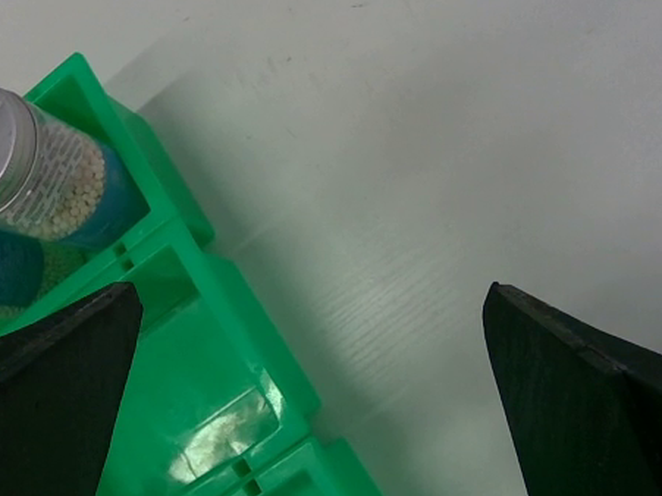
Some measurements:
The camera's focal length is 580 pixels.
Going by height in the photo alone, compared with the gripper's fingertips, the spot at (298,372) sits lower.
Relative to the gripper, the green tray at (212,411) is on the left.
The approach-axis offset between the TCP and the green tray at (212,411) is 54 mm.
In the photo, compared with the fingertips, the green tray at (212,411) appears lower.
